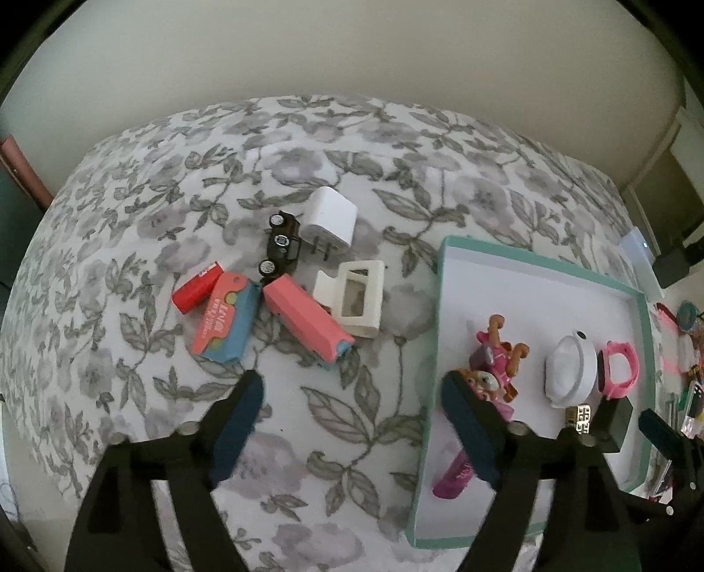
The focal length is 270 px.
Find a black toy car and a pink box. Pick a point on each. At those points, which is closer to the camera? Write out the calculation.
Black toy car: at (282, 247), depth ≈ 19.9 cm
Pink box: at (308, 324), depth ≈ 16.4 cm
Depths: 16.4 < 19.9
Closer: pink box
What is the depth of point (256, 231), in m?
0.24
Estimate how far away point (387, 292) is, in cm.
21.4
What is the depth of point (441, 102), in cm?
33.9
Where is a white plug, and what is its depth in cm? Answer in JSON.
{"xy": [330, 218], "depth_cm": 20.1}
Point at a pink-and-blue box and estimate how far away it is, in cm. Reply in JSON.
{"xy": [225, 324], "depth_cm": 18.3}
